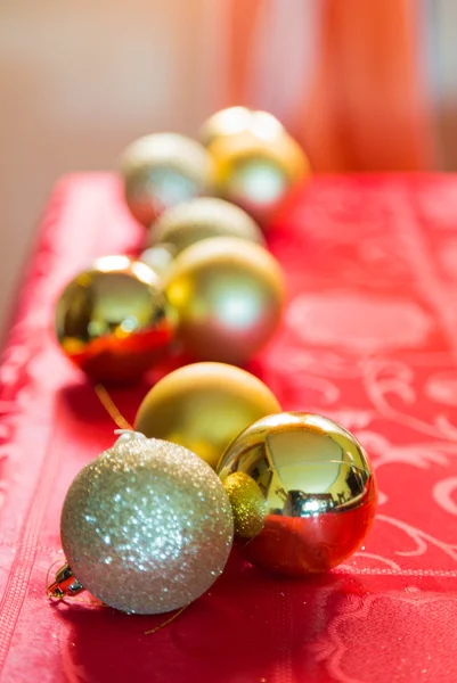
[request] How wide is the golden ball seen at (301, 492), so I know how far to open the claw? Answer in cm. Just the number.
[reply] 5.9
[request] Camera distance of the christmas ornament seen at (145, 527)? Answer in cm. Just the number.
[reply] 52.7
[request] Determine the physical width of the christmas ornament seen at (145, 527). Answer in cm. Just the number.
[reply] 5.9
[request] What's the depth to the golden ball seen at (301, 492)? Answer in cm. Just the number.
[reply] 55.6
